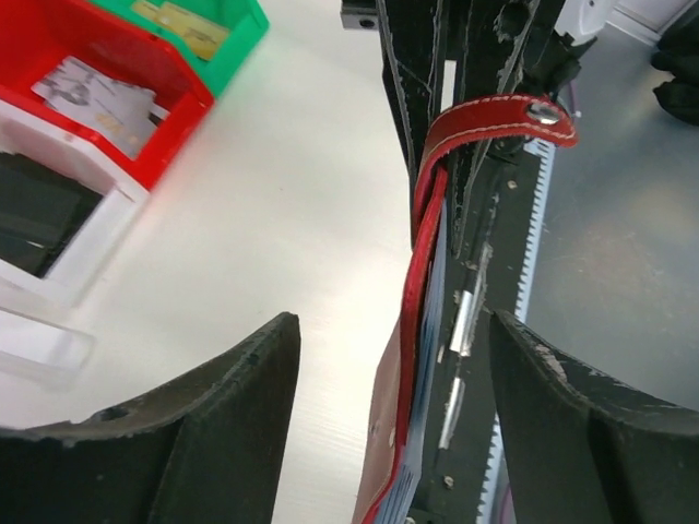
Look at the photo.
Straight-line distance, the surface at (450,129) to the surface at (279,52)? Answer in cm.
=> 50.2 centimeters.
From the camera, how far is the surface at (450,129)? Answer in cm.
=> 11.9 centimeters.
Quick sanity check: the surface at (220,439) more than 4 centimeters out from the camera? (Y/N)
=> Y.
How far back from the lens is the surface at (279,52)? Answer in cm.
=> 56.2 centimeters.
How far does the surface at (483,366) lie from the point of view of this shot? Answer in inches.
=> 19.2 inches.
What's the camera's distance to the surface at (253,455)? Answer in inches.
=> 4.2 inches.
